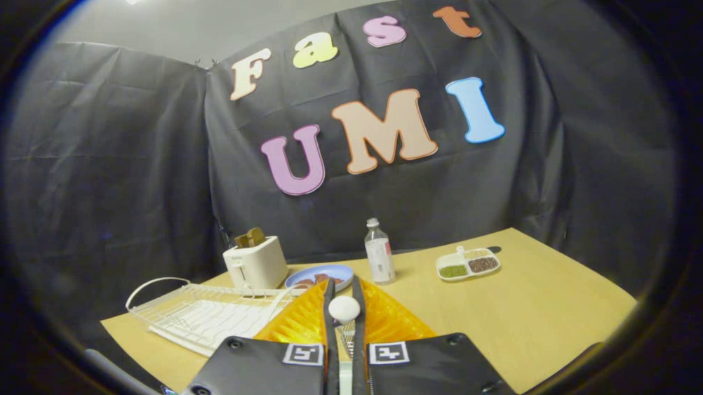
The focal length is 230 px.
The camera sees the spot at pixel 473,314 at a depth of 31.6 cm.
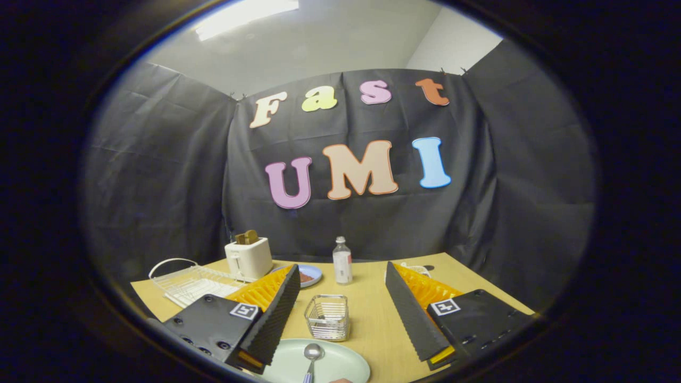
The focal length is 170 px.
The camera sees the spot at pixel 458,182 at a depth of 72.2 cm.
